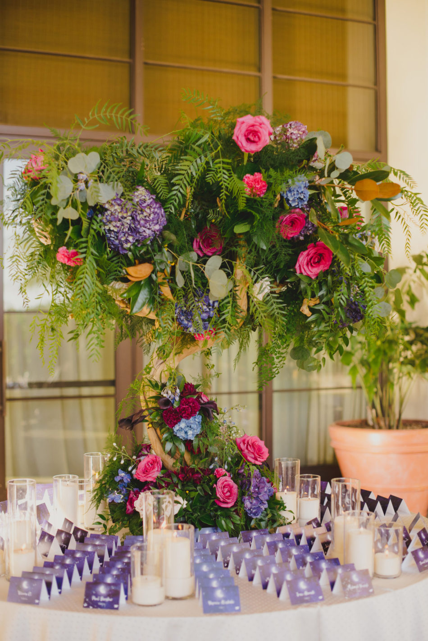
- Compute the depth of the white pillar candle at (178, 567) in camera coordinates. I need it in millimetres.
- It's 2074 millimetres away.
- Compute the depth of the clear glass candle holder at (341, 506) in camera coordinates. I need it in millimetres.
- It's 2409 millimetres away.
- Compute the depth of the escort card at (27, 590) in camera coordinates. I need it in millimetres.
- It's 2058 millimetres away.
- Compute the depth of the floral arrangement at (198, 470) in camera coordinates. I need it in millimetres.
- It's 2456 millimetres away.
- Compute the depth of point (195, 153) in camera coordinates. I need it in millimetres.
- It's 2256 millimetres away.
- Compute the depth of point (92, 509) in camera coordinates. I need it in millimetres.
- It's 2602 millimetres away.
